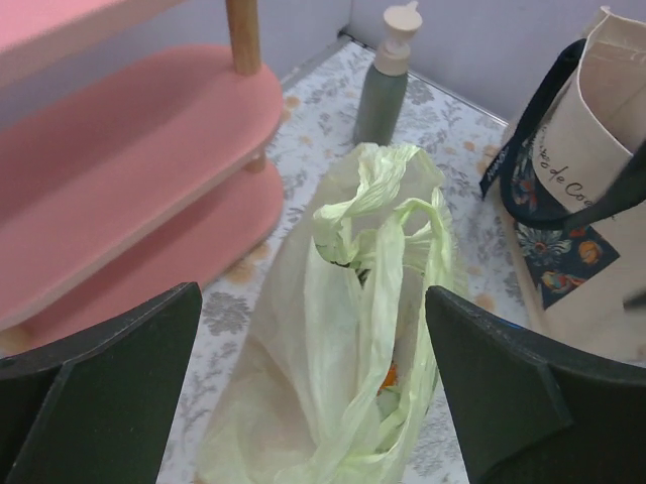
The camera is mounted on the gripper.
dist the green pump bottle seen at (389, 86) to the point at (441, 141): 179 millimeters
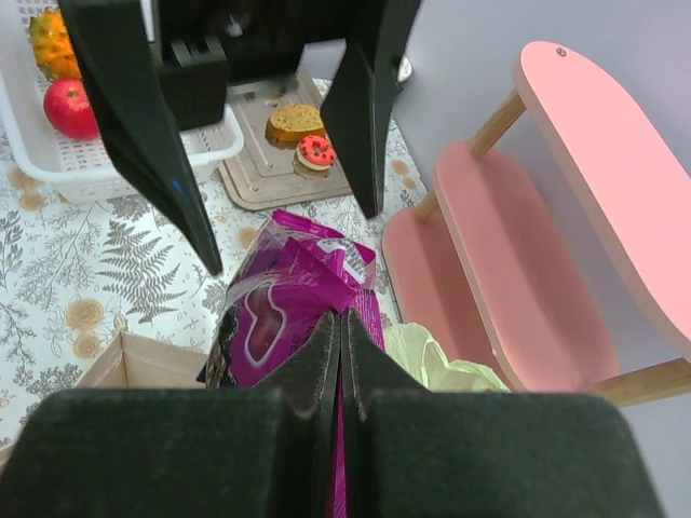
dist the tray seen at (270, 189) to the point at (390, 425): 687 millimeters
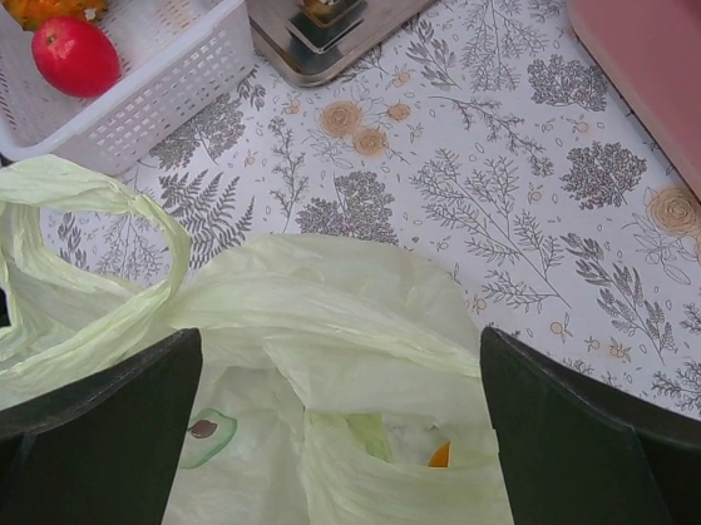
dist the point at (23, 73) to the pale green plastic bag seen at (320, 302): 529 millimeters
